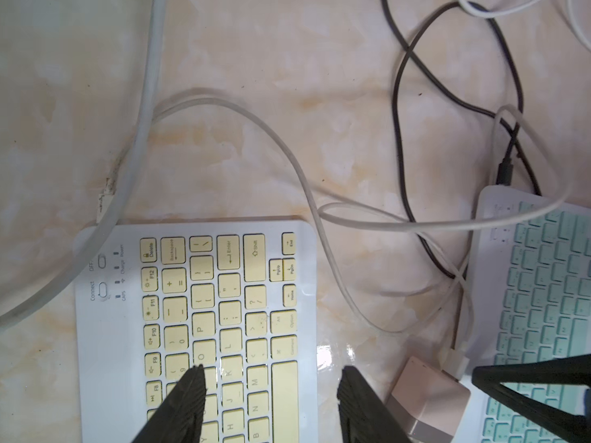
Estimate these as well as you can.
Input: Quick one: is the green keyboard near <559, 244> leftward of the tool tip? Write 1 for yes and 0 for no.
Output: 0
Input: Would the green keyboard near <559, 244> remain out ahead of the end effector after it moves 7 inches forward? Write 1 for yes and 0 for no.
Output: 0
